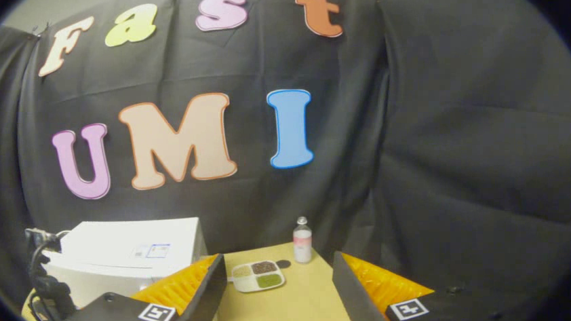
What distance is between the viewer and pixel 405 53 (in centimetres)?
67.8

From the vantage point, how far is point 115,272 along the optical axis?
27.6 cm

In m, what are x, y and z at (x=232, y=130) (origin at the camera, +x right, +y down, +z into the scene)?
(-0.169, -0.109, 0.673)

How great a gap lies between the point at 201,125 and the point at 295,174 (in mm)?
382

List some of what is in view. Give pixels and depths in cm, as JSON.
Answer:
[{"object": "microwave oven", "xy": [127, 252], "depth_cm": 34.8}, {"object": "bottle", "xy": [302, 241], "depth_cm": 65.6}]

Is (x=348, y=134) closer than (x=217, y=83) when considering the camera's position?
No

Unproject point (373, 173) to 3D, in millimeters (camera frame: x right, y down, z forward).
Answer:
(380, 60, 874)

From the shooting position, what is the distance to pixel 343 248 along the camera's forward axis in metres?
0.936

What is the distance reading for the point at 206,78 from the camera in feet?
2.018

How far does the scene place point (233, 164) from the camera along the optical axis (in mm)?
698

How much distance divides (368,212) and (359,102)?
546 millimetres

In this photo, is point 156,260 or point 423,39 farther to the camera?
point 423,39

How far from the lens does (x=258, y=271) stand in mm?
634

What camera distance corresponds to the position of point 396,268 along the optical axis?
2.612ft

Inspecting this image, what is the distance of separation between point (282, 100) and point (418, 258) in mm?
874

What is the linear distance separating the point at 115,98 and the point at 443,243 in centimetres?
127.1

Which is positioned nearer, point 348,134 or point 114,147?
point 114,147

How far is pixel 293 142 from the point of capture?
0.747 m
